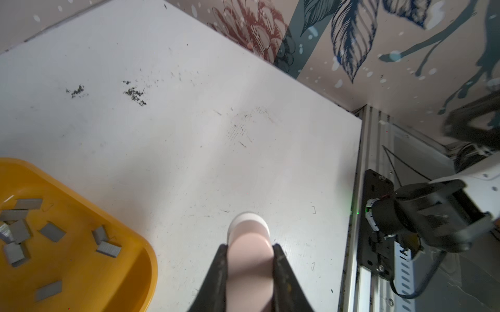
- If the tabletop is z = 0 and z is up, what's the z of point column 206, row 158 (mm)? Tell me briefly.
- It's 0 mm up.
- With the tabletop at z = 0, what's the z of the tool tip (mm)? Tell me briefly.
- The drop is 207 mm.
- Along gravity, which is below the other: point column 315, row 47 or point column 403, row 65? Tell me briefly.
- It's point column 315, row 47.
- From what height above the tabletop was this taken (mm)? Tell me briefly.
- It's 310 mm up.
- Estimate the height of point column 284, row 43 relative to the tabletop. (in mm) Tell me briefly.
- Its height is 32 mm.
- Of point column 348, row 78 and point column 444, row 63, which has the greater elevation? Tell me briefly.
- Point column 444, row 63 is higher.
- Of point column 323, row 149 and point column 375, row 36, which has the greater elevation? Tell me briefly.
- It's point column 375, row 36.
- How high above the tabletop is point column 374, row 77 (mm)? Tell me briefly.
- Its height is 73 mm.
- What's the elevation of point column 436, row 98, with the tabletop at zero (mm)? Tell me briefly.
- It's 101 mm up.
